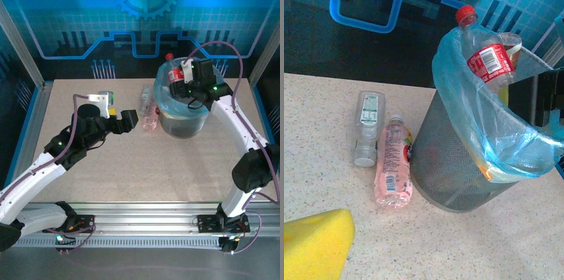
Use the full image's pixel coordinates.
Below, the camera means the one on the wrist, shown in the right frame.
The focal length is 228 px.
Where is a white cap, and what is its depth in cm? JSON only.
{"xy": [364, 159], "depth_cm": 42.6}
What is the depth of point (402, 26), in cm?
52.4
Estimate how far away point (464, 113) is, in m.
0.29
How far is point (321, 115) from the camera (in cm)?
47.7
